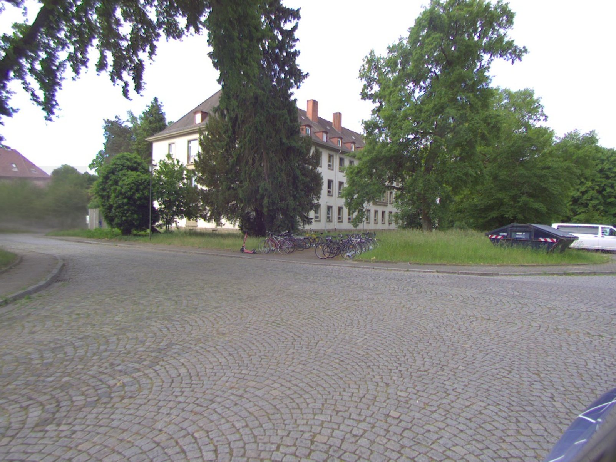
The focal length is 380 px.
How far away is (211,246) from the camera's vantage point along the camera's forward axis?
22.5 metres

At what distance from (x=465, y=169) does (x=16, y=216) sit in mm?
63463

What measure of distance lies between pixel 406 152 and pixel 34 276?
3299 cm

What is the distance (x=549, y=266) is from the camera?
1558cm

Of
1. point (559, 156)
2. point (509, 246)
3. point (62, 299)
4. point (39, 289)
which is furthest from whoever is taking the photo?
point (559, 156)

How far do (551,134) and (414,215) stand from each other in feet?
69.2

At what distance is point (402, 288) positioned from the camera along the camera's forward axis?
363 inches

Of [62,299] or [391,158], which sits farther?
[391,158]

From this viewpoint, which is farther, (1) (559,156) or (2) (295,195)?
(1) (559,156)

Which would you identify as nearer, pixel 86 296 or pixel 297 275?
pixel 86 296

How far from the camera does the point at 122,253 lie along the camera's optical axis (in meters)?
17.6

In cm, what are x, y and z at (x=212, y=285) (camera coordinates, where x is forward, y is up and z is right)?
(902, -126, -230)

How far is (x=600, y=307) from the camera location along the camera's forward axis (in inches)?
292

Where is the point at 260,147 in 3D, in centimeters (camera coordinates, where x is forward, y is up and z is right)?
(2510, 531, -320)

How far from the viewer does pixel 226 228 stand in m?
40.5

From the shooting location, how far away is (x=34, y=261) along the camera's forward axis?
13188 millimetres

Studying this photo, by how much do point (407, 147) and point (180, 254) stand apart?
77.2ft

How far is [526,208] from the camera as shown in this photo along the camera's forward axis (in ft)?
157

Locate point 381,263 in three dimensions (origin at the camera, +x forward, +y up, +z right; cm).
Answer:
(1550, -127, 291)

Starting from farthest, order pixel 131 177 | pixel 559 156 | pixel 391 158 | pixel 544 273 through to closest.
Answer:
pixel 559 156, pixel 391 158, pixel 131 177, pixel 544 273

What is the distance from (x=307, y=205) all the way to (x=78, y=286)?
23.5 meters

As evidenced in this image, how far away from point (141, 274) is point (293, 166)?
1707 centimetres

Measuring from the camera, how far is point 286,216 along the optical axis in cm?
2582
